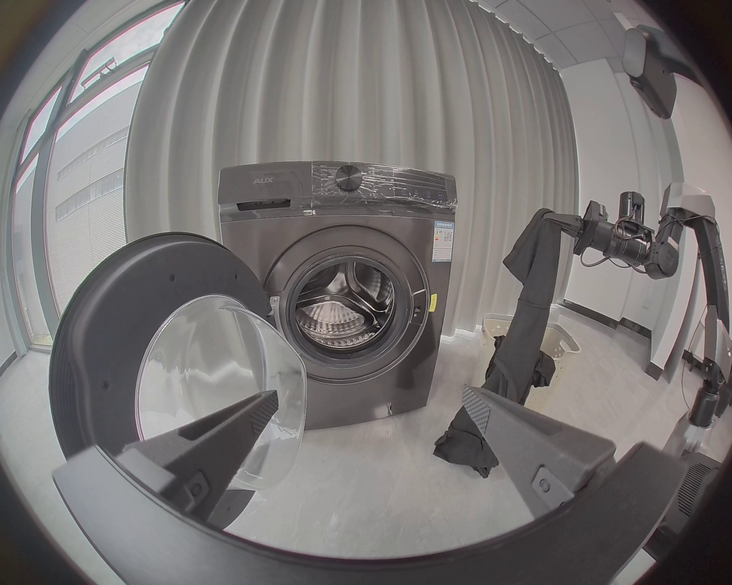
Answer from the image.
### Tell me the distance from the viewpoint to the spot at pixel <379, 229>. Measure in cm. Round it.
45 cm

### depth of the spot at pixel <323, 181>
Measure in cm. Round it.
39 cm

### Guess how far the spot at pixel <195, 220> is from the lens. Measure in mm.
624 mm

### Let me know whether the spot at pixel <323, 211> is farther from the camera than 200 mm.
yes

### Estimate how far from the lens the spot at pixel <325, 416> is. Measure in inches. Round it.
24 in

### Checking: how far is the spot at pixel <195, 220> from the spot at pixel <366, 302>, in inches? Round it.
31 in

